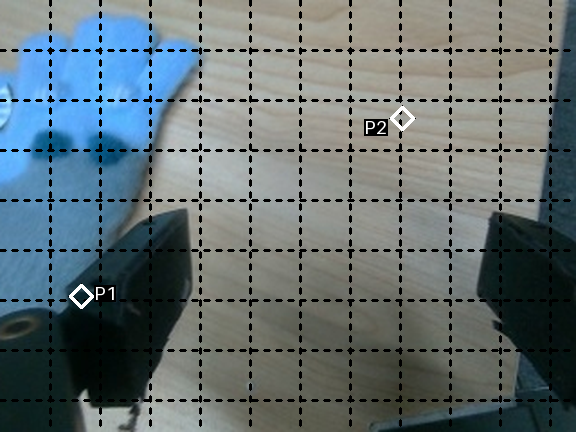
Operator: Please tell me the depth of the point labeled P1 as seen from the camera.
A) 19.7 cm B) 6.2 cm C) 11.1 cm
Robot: B) 6.2 cm
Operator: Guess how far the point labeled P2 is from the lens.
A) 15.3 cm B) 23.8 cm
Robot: A) 15.3 cm
